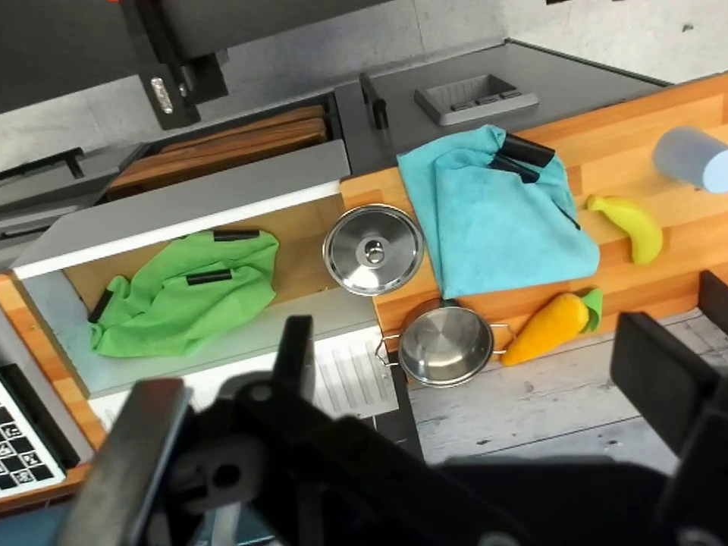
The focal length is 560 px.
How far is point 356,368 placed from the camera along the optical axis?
0.64 meters

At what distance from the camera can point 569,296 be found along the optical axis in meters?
0.56

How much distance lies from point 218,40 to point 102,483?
1.044 ft

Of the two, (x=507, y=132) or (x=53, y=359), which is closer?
(x=507, y=132)

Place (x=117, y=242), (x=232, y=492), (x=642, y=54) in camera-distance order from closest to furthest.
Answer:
(x=232, y=492) < (x=117, y=242) < (x=642, y=54)

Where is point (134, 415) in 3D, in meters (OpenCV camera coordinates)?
(-0.042, 0.026, 0.103)

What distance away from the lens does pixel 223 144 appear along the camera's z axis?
77.9 centimetres

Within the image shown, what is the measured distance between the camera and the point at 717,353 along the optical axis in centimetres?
54.6

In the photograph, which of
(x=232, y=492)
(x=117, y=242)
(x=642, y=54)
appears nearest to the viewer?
(x=232, y=492)

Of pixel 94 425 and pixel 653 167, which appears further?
pixel 94 425

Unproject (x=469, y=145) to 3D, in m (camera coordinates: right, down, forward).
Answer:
(0.094, -0.113, 0.495)

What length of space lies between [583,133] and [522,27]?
56.7cm

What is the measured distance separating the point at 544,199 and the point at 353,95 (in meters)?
0.49

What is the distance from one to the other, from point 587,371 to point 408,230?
25.2 centimetres

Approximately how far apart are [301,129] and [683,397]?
71.3 cm

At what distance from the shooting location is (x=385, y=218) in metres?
0.53

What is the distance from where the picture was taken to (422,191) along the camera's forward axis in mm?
505

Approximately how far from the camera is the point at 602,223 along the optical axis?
1.801ft

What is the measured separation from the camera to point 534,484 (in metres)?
0.09

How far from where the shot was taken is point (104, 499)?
0.08 m

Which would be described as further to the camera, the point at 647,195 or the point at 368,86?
the point at 368,86

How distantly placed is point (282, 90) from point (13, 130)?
498mm

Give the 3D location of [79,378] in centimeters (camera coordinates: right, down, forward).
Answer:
(-31.7, 11.8, 62.6)
